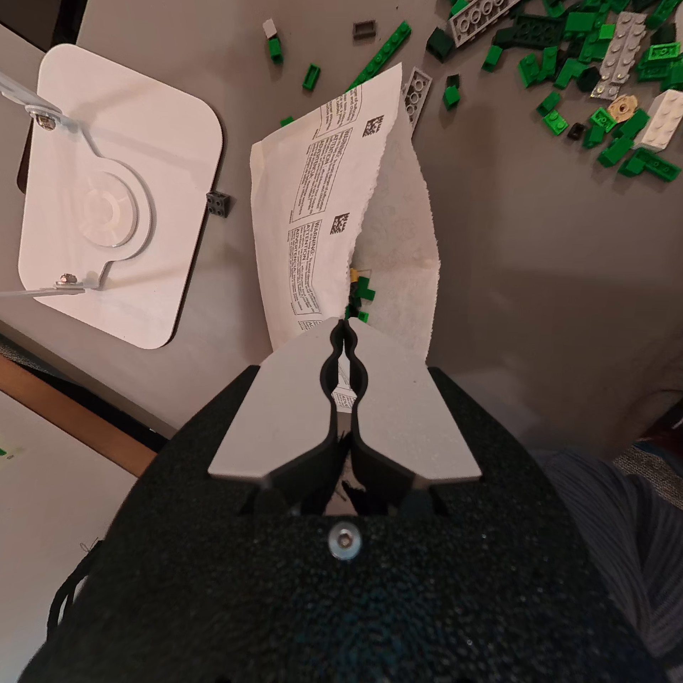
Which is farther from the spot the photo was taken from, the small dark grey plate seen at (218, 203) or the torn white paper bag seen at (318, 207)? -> The farther one is the small dark grey plate.
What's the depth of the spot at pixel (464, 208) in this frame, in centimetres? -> Roughly 22.7 cm.
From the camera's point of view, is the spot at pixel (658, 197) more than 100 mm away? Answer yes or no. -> Yes.
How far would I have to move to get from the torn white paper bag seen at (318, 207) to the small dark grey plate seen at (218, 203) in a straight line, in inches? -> About 5.4 in.
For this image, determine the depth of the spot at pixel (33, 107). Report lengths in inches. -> Approximately 8.7 in.
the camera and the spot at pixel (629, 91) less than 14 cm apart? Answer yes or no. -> No.
